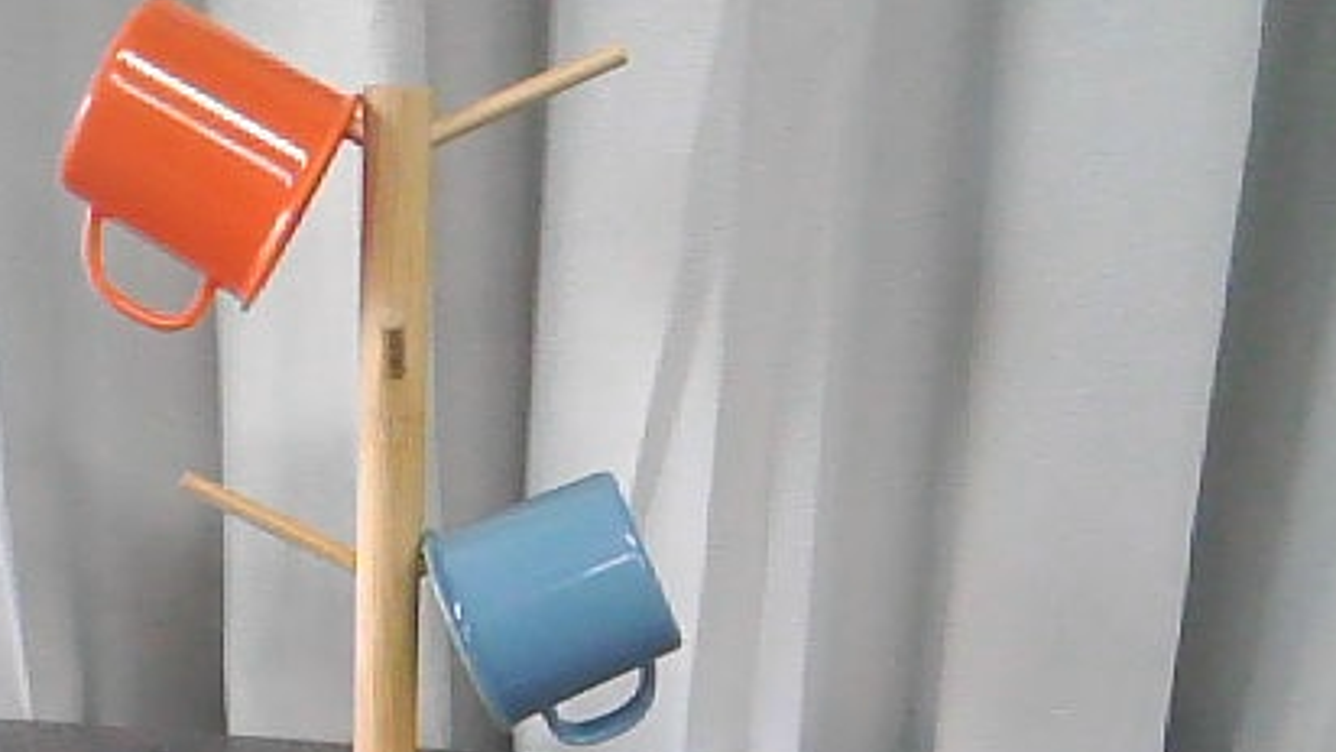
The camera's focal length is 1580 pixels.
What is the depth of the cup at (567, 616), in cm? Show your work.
Physical size ~ 6.6 cm
Opposite edges: (462, 658), (656, 582)
Apparent size = sqrt((656 - 462)**2 + (658 - 582)**2) = 208 px
Depth = focal length * physical size / apparent size = 1580 * 6.6 / 208 = 50.1 cm
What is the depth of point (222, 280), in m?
0.48
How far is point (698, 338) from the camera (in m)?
0.62
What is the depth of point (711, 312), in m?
0.62
